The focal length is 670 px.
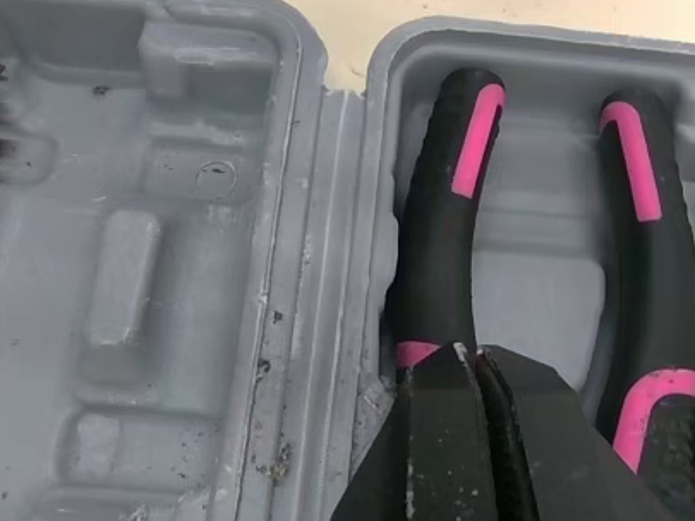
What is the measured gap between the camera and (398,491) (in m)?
0.062

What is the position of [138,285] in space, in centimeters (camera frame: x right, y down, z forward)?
(-3.7, 0.5, 12.3)

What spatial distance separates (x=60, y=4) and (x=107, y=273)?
0.181 feet

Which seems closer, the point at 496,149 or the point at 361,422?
the point at 361,422

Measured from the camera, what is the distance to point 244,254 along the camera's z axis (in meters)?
0.125

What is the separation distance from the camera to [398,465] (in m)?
0.065

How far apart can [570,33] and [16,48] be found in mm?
110

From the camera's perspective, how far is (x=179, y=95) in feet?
0.464

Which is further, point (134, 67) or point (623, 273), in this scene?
point (134, 67)

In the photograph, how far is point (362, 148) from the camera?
4.86 inches

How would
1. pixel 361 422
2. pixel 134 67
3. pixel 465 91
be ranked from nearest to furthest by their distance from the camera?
1. pixel 361 422
2. pixel 465 91
3. pixel 134 67

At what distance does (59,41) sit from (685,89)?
4.92 inches

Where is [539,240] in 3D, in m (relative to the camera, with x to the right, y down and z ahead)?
(0.036, -0.004, 0.125)

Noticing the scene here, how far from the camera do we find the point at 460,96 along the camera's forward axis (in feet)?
0.409

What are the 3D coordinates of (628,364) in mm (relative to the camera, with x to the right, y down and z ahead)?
(46, 17, 106)

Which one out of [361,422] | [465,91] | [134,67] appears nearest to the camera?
[361,422]

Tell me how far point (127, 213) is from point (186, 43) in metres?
0.035

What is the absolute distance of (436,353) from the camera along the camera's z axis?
0.089 meters

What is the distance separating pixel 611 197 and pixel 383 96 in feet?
0.155

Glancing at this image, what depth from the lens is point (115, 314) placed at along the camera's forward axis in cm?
12.1

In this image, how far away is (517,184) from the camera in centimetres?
13.0

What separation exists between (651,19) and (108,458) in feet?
0.514
